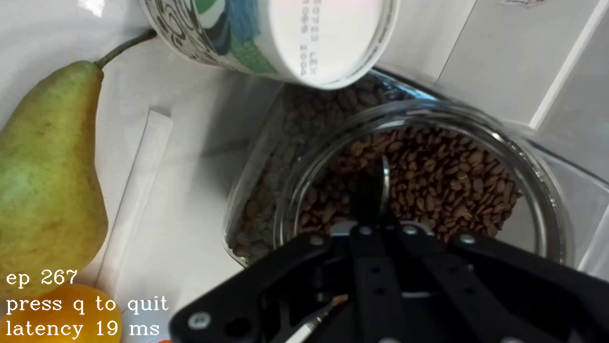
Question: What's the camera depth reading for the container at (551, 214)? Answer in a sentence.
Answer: I'd estimate 5.9 inches.

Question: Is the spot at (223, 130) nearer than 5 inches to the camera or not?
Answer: No.

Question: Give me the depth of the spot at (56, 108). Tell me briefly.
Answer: Depth: 6.2 inches.

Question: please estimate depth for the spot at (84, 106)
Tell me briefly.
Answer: 6.6 inches or so.

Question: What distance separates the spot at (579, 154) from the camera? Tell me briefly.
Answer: Somewhere near 11.0 inches.

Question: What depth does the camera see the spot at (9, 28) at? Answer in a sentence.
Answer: I'd say 6.2 inches.

